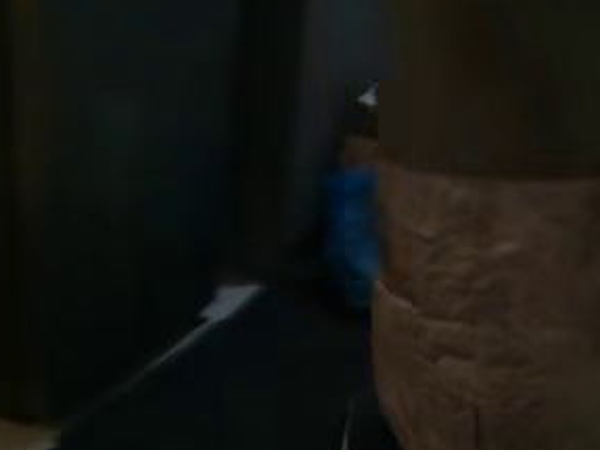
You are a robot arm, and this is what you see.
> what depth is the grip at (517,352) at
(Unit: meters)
Approx. 0.064 meters.
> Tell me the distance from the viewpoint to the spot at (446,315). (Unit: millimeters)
Approx. 65 millimeters.
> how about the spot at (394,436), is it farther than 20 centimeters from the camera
No.
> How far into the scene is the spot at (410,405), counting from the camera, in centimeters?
Approx. 7.0 centimeters.
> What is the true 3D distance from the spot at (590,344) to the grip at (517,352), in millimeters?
Approx. 6 millimeters.
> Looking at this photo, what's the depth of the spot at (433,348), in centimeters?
Approx. 6.7 centimeters.
